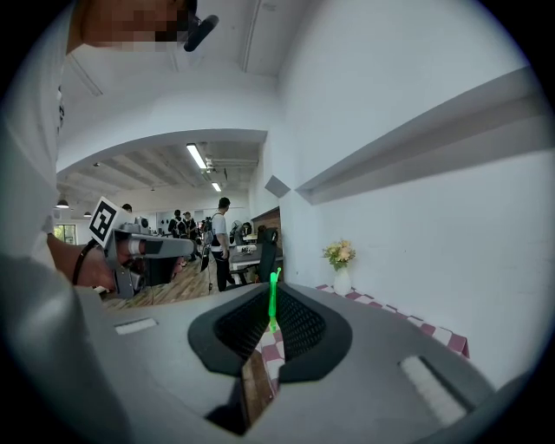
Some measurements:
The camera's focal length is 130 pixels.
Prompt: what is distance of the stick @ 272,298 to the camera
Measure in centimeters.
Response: 10.3 centimeters

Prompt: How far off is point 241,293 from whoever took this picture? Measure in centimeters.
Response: 9.0 centimeters

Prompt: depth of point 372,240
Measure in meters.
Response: 0.592 meters

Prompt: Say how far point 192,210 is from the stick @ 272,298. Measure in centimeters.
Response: 628.2 centimeters

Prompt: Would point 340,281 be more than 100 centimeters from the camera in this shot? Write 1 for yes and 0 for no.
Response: 0

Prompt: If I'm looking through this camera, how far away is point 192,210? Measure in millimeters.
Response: 5126 millimeters

